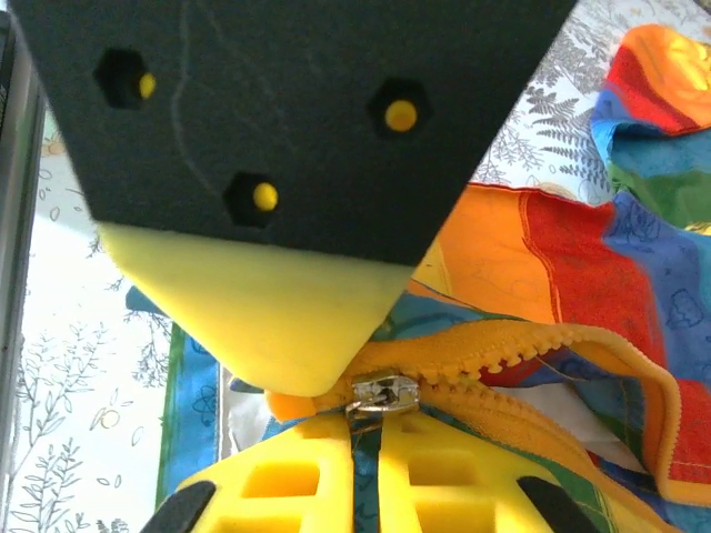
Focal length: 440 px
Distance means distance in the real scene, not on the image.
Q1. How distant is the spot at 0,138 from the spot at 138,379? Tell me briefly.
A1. My estimate is 16.9 centimetres.

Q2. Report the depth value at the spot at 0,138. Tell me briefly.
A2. Somewhere near 24.4 centimetres.

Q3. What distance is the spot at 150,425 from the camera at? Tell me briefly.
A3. Estimated at 18.6 centimetres.

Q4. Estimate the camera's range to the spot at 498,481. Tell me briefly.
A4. I'd estimate 6.2 centimetres.

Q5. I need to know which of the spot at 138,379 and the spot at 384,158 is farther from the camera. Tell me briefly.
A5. Farther: the spot at 138,379

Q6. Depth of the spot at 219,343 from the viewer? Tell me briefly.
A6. Somewhere near 6.1 centimetres.

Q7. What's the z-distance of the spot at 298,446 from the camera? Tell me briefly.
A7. Approximately 7.3 centimetres.

